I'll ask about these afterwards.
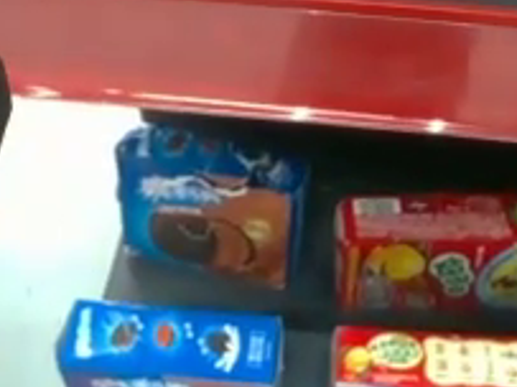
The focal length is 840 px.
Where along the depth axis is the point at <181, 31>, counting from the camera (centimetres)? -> 24.8 centimeters
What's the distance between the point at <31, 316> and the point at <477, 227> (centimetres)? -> 85.1 centimeters
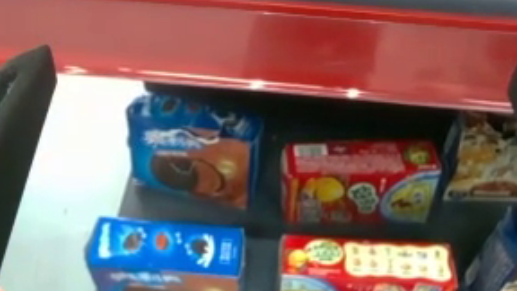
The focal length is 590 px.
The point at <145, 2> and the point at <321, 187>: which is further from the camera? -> The point at <321, 187>
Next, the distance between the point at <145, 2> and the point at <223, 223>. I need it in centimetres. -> 41.7 centimeters
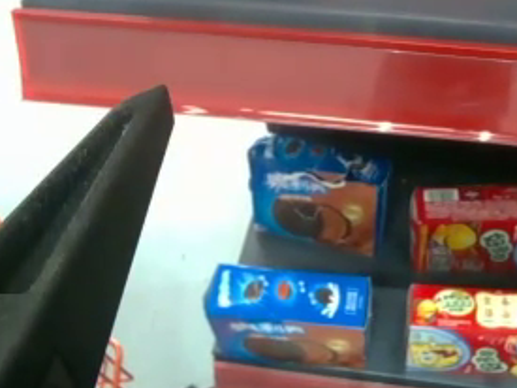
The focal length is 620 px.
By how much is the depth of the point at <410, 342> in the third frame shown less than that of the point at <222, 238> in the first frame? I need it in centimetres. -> 11.5 centimeters
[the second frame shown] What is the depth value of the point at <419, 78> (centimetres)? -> 24.9 centimeters
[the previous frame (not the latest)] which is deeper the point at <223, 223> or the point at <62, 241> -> The point at <62, 241>
